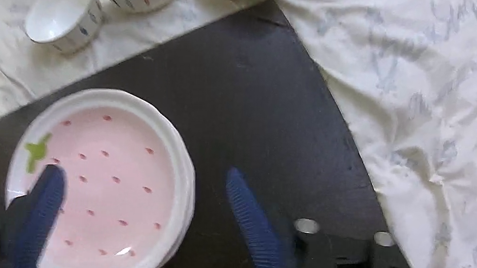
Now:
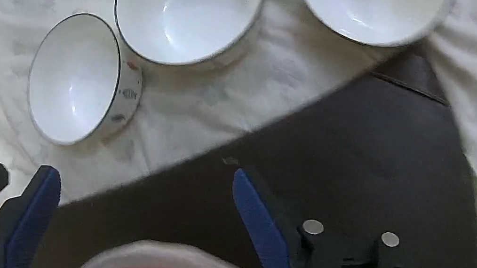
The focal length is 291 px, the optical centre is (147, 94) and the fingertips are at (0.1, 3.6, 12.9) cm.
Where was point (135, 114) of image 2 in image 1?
[93, 40]
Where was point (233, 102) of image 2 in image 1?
[154, 28]
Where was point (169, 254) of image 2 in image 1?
[103, 92]
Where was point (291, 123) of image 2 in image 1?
[187, 37]
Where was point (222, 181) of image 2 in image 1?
[142, 69]
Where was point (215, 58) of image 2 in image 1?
out of view
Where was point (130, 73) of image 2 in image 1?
[96, 8]
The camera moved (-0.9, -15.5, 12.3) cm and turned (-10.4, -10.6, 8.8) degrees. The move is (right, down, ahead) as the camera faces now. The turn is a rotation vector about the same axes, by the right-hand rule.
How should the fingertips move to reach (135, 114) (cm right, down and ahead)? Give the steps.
Same point in image 1: (93, 40)
Lens distortion: small
With the camera's turn undone = (93, 40) rotated by (10.4, 10.6, -8.8) degrees = (134, -10)
Disparity in y = -10 - 114 = -124 px
Pixels from centre = -10 - 94 = -104 px
Depth = (focal length · move down - pixels from centre · move ahead) / disparity = (291 · (-15.5) - (-104) · 12.3) / (-124) = (-4510.5 - (-1279.2)) / (-124) = -3231.3 / (-124) = 26.1 cm
Right of the camera = (x - centre x) · depth / focal length = (135 - 147) · 26.1 / 291 = -1.1 cm
Down from the camera = (y - centre y) · depth / focal length = (114 - 94) · 26.1 / 291 = 1.8 cm
From the fingertips = (right, down, depth) - fingertips = (-1.1, 1.8, 26.1) - (0.1, 3.6, 12.9) = (-1.2, -1.8, 13.2) cm
If I closed now, would that point be between the fingertips? no
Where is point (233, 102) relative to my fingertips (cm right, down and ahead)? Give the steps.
Same point in image 1: (154, 28)
Lens distortion: small
With the camera's turn undone = (154, 28) rotated by (10.4, 10.6, -8.8) degrees = (195, -37)
Disparity in y = -37 - 102 = -139 px
Pixels from centre = -37 - 94 = -131 px
Depth = (focal length · move down - pixels from centre · move ahead) / disparity = (291 · (-15.5) - (-131) · 12.3) / (-139) = (-4510.5 - (-1611.3)) / (-139) = -2899.2 / (-139) = 20.9 cm
Right of the camera ≈ 6.4 cm
Down from the camera ≈ 0.6 cm
From the fingertips = (right, down, depth) - fingertips = (6.4, 0.6, 20.9) - (0.1, 3.6, 12.9) = (6.3, -3.0, 8.0) cm
If I closed now, would that point be between the fingertips? no
